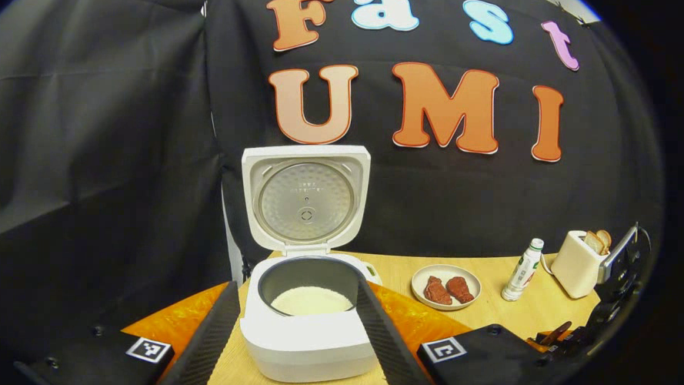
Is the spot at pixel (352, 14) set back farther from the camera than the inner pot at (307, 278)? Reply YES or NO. YES
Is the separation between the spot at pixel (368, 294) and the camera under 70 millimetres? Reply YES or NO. NO
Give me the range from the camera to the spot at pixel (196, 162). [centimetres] 83.1
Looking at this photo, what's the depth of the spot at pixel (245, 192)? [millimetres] 442
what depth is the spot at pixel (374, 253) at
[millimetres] 861
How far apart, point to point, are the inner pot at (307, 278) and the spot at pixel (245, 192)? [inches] 10.5
